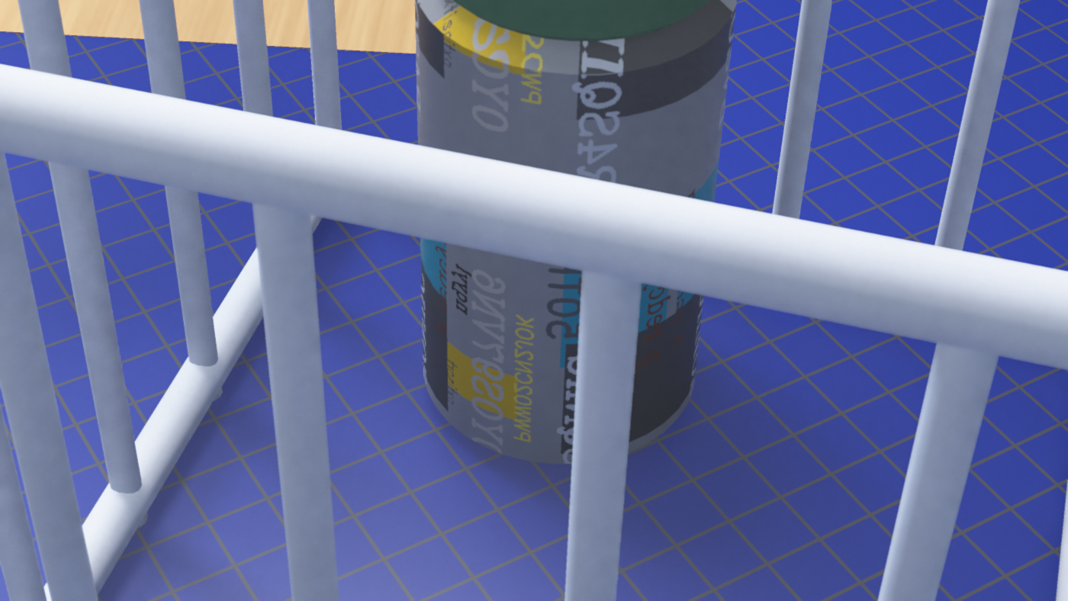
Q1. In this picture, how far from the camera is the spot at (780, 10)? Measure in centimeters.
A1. 63.8 centimeters.

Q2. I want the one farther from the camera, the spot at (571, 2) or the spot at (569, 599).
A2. The spot at (571, 2) is further.

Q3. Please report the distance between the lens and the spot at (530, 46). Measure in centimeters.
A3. Looks like 39.1 centimeters.

